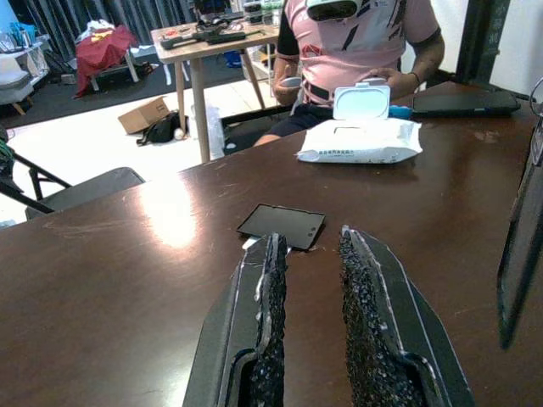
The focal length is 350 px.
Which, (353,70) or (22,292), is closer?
(22,292)

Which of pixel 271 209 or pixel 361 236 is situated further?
pixel 271 209

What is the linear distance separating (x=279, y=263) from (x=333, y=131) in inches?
17.23

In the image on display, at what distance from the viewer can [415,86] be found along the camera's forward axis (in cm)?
93.5

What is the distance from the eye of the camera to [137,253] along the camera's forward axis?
0.379 metres

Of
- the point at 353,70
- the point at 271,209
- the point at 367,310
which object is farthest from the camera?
the point at 353,70

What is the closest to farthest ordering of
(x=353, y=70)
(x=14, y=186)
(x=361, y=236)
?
1. (x=361, y=236)
2. (x=14, y=186)
3. (x=353, y=70)

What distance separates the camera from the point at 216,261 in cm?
35.4

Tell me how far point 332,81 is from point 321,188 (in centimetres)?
65.5

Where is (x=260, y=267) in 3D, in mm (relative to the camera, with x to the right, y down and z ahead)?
(-4, 16, 87)

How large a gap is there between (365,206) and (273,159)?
17.2 cm

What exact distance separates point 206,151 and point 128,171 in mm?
342

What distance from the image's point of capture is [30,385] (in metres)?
0.265

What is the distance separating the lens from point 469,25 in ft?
2.801

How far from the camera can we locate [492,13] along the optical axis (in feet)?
2.687

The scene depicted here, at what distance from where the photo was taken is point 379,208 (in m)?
0.388

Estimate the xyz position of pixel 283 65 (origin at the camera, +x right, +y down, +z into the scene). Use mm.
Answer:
(27, -458, 1149)

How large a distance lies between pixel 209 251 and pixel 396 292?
309 mm

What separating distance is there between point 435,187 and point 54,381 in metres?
0.416

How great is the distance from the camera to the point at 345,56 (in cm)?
97.6

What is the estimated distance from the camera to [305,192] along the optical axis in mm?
434

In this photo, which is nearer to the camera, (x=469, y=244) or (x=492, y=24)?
(x=469, y=244)

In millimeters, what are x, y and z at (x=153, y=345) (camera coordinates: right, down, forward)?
(-101, 117, 282)
